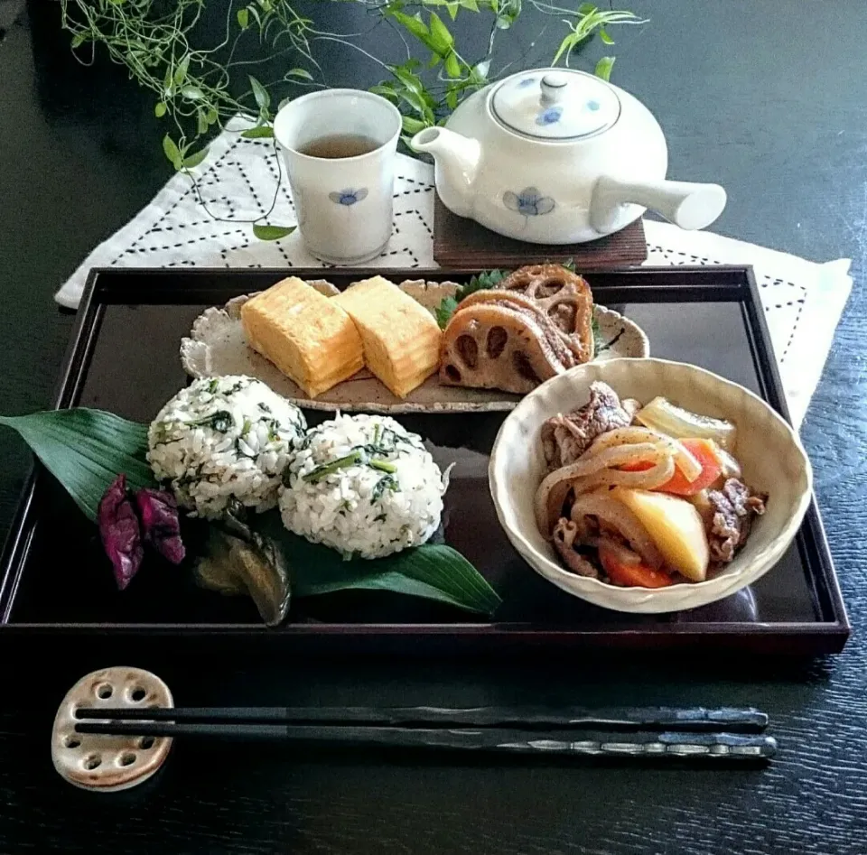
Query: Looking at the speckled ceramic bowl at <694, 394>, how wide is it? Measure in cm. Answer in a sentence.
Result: A gripper closing on the speckled ceramic bowl at <694, 394> needs an opening of about 11.8 cm.
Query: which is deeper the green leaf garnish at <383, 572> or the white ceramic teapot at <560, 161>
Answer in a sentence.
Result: Depth comparison of the green leaf garnish at <383, 572> and the white ceramic teapot at <560, 161>: the farther is the white ceramic teapot.
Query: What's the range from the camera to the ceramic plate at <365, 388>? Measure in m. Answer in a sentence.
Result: The camera is separated from the ceramic plate at <365, 388> by 0.611 m.
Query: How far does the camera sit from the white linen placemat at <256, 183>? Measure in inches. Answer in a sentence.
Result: The white linen placemat at <256, 183> appears at a camera distance of 28.8 in.
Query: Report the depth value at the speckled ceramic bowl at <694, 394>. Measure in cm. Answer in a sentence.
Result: The speckled ceramic bowl at <694, 394> appears at a camera distance of 55.2 cm.
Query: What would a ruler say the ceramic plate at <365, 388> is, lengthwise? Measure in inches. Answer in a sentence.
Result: The physical length of the ceramic plate at <365, 388> comes to roughly 7.8 in.
